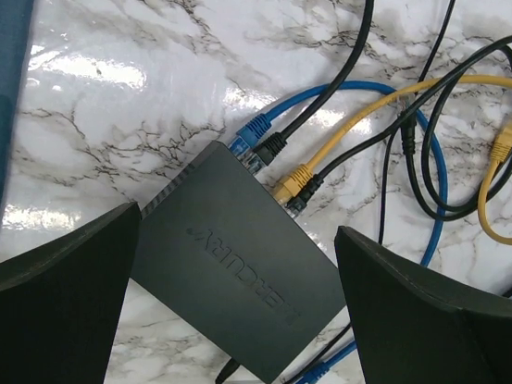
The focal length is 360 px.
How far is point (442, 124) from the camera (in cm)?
30.1
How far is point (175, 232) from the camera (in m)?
0.226
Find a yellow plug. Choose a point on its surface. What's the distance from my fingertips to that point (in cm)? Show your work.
Where the fingertips would meet: pixel (233, 235), depth ~ 14.9 cm
Yellow plug: pixel (288, 187), depth ~ 25.2 cm
Forward = object depth - fingertip depth = 25.2 - 14.9 = 10.3 cm
Right of the fingertips ~ 3.4 cm
Down from the fingertips ~ -2.0 cm
Straight-line distance = sqrt(forward**2 + right**2 + down**2) = sqrt(10.3**2 + 3.4**2 + (-2.0)**2) = 11.0 cm
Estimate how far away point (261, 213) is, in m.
0.241
